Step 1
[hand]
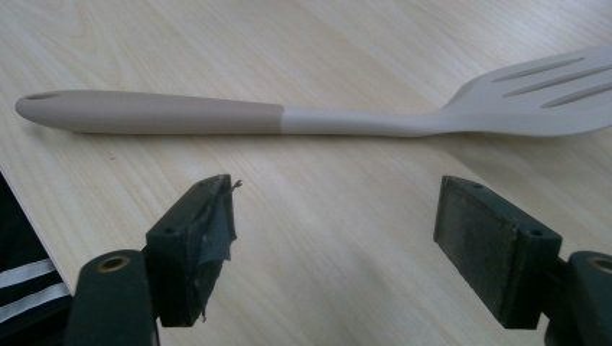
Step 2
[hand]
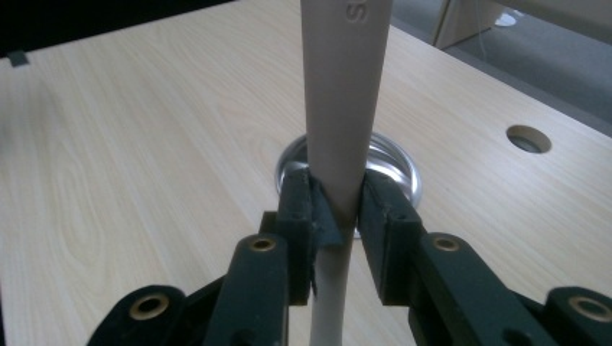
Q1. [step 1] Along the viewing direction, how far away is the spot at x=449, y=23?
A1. 22.1 cm

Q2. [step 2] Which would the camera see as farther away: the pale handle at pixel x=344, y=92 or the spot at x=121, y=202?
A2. the spot at x=121, y=202

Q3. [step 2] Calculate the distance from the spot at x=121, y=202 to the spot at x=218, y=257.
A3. 11.7 cm

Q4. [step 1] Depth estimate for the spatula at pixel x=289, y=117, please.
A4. 15.7 cm

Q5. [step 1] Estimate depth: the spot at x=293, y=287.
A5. 13.2 cm

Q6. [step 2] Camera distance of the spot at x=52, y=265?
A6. 26.0 cm

